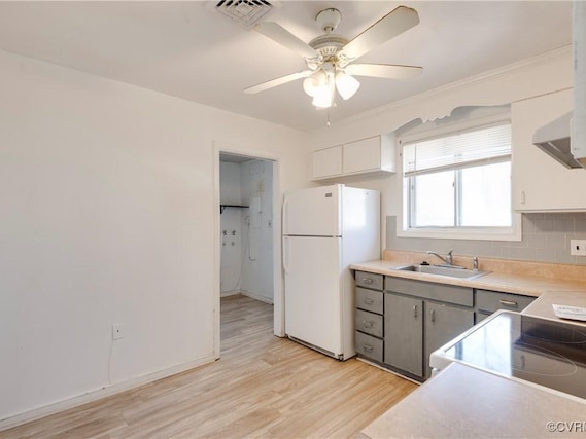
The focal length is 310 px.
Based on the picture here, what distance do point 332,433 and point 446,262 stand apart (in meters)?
1.71

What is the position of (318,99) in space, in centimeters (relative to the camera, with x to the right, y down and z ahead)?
(15, -70, 178)

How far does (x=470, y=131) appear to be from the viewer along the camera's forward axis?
2.71 metres

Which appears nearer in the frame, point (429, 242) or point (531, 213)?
point (531, 213)

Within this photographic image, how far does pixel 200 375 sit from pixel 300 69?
2560 mm

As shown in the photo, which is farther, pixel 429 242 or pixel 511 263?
pixel 429 242

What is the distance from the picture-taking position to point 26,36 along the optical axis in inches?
68.6

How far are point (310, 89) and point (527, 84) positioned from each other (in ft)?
5.28

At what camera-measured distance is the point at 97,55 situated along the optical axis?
1.95 m

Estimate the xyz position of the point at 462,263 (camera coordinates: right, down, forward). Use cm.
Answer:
(146, 38, 269)

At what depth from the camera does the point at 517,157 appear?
2196 mm

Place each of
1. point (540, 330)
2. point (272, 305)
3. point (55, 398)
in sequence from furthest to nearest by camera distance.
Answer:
1. point (272, 305)
2. point (55, 398)
3. point (540, 330)

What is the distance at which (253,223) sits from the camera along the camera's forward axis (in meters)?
5.27

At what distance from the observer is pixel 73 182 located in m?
2.12

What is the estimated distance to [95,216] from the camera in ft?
7.23

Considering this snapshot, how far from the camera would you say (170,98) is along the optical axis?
2594 mm

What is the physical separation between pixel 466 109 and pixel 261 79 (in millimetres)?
1774

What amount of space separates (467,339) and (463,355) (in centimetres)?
15

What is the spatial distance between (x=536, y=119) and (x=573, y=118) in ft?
6.78

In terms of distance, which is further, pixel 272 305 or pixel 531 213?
pixel 272 305

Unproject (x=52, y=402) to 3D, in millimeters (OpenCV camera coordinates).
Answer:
(-1634, 1241, 1999)

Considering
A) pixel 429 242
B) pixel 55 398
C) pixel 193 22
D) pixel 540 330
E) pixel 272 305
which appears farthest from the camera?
pixel 272 305

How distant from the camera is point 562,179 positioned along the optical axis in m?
2.01
